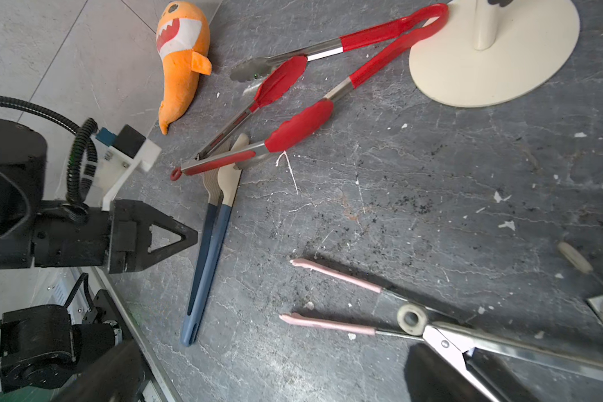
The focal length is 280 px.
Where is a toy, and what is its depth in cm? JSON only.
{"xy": [182, 30], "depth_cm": 48.6}
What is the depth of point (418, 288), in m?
0.26
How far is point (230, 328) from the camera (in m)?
0.35
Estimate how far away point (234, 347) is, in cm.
33.9
